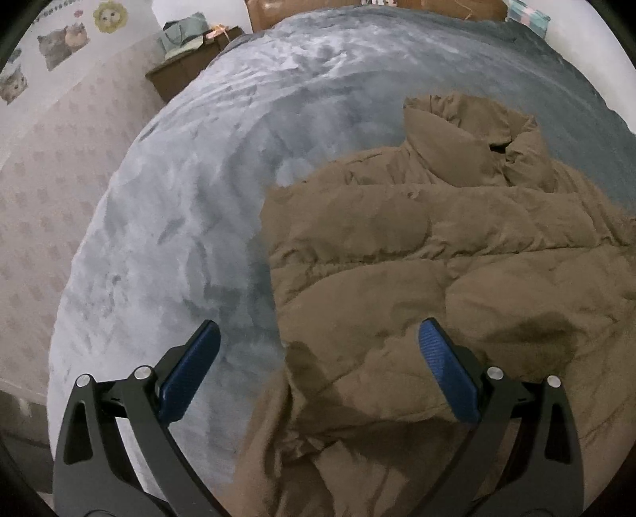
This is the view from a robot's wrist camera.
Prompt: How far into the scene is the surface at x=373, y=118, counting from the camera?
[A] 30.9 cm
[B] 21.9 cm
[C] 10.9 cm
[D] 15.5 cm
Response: A

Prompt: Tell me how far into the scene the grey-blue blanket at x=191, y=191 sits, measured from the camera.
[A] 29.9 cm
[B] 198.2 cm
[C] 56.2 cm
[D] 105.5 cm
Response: A

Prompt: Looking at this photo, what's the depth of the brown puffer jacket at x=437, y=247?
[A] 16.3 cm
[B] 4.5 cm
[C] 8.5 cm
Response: A

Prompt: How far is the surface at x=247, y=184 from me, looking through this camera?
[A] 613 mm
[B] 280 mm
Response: B

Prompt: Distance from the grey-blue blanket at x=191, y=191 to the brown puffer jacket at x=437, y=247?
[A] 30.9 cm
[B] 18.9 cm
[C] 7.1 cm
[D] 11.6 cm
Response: A

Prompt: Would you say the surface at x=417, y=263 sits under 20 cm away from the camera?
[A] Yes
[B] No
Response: A

